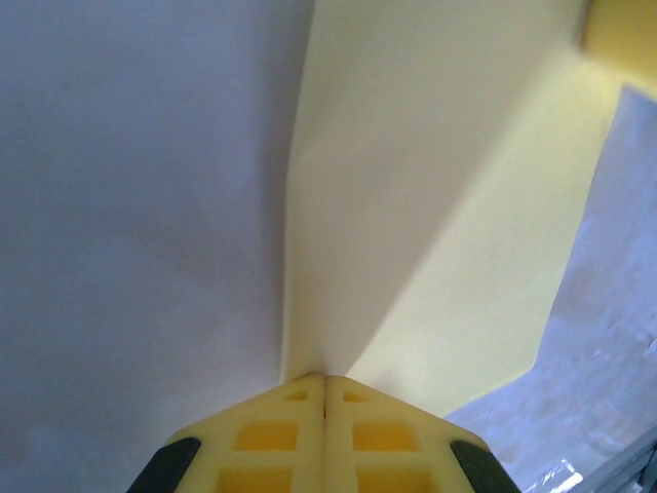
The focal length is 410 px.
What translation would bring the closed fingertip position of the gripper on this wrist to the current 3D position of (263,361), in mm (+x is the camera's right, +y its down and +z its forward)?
(-13, -12, -11)

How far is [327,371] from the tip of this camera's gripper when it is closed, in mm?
6

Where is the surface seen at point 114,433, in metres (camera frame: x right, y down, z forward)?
(-0.038, 0.033, 0.072)

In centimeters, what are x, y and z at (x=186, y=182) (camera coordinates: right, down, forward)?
(-2.1, -1.0, 6.1)

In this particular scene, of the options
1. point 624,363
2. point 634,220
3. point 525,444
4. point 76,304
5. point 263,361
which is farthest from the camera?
point 624,363

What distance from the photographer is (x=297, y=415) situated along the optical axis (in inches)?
2.81

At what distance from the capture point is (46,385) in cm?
6.3

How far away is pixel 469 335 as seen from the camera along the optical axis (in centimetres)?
11.7

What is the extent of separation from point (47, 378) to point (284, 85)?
0.059 meters

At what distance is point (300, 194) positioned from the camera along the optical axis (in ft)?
0.235

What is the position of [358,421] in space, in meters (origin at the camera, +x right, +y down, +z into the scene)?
(0.006, 0.030, 0.070)

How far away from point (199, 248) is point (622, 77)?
9.4cm

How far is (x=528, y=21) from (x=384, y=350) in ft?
0.258

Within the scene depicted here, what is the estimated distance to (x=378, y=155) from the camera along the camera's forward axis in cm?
7.6

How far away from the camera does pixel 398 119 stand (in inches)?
2.96

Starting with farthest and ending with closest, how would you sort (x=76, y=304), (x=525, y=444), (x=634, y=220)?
(x=525, y=444) → (x=634, y=220) → (x=76, y=304)

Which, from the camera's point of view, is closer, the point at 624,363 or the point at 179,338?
the point at 179,338

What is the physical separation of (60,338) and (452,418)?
0.118 m

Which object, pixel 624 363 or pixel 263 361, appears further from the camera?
pixel 624 363

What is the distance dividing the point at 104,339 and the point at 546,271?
0.121m

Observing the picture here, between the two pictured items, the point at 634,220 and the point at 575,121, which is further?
the point at 634,220

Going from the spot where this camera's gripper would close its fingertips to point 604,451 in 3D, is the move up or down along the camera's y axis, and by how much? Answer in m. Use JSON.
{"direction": "down", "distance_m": 0.090}

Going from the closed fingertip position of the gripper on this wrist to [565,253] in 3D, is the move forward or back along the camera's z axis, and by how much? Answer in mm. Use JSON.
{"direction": "forward", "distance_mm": 32}

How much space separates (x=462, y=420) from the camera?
137 mm

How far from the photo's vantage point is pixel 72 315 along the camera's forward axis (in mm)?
61

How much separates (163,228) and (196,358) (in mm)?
27

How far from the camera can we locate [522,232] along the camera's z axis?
11.0 cm
